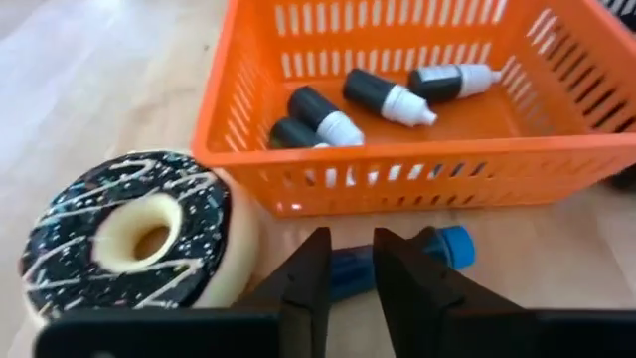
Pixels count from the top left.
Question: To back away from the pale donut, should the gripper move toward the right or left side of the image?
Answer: Right.

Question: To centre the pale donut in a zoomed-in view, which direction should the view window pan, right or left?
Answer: Left.

